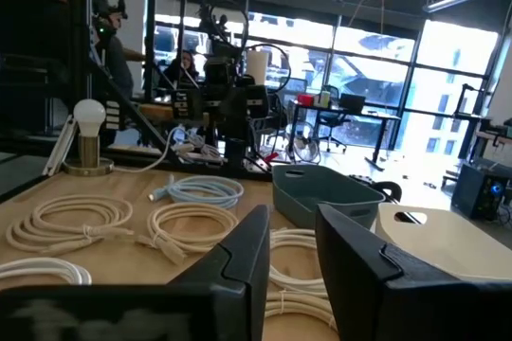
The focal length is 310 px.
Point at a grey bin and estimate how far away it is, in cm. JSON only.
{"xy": [310, 185], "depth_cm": 67.8}
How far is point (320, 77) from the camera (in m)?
4.366
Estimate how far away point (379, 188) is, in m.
0.781
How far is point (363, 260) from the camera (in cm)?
7.1
